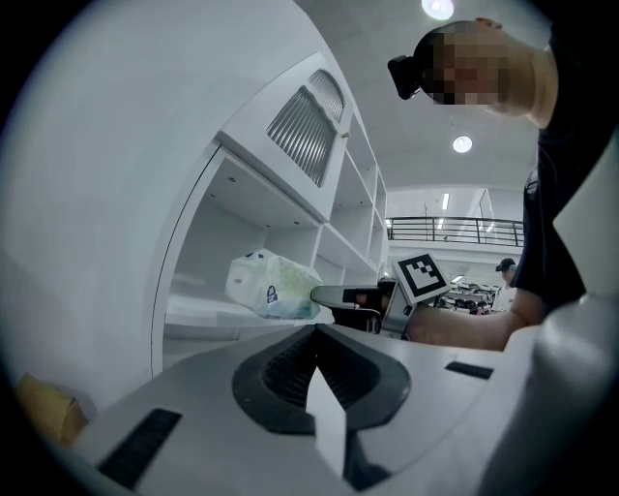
Estimate the real-world distance between the pack seen at (266, 286) and the shelf board seen at (204, 311). Roughly is fine.
Answer:
~12 centimeters
Calculate the distance from the surface at (214, 246) to the surface at (435, 178). Roughly is fine.
Answer:
~608 centimeters
How far from the camera would you say the surface at (290, 247) is? Roughly is fine.
Answer:
~41 centimeters
